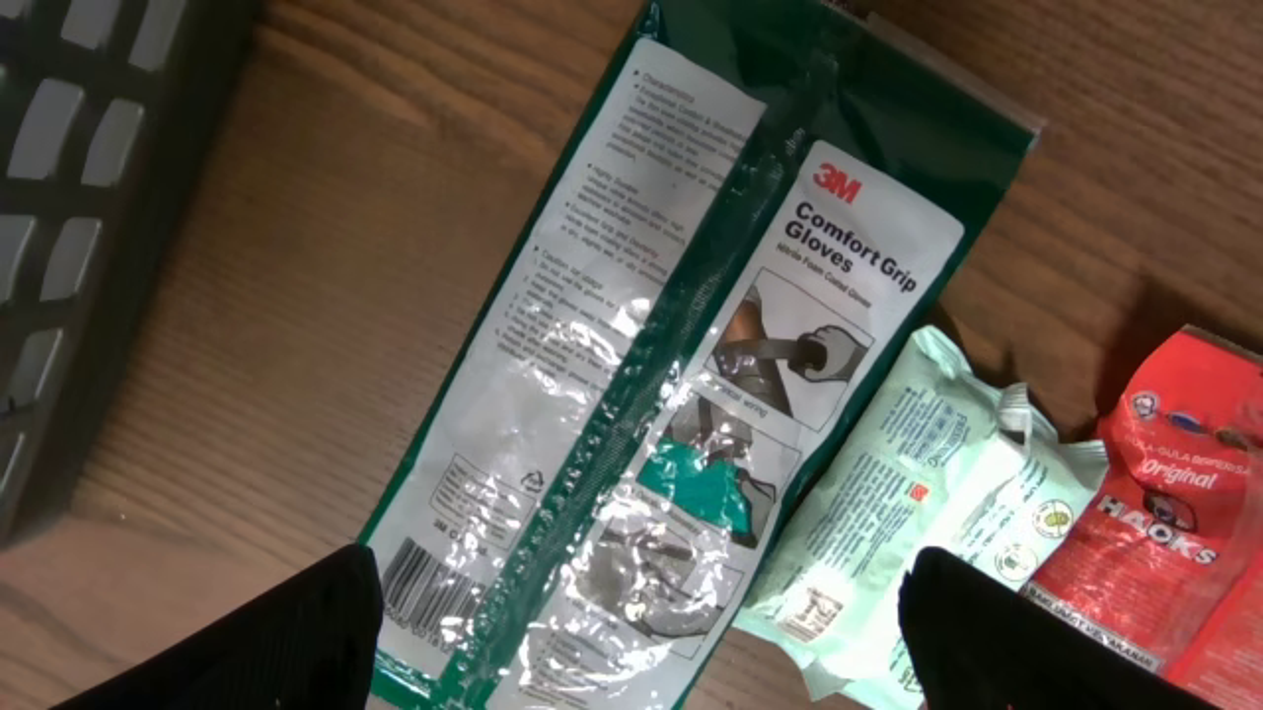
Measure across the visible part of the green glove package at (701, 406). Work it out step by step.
Actual span: about 12.8 cm
Edges: (498, 282), (811, 474)
Span in the image = sqrt((811 - 498)^2 + (474 - 282)^2) = 367 px
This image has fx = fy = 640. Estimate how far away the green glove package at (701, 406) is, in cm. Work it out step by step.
Depth = focal length * actual span / span in the image = 640 * 12.8 / 367 = 22.3 cm
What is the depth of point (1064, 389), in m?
0.23
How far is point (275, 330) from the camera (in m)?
0.24
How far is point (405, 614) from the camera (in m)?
0.24
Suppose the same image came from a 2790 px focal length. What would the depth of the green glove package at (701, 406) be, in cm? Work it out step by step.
Depth = focal length * actual span / span in the image = 2790 * 12.8 / 367 = 97.3 cm
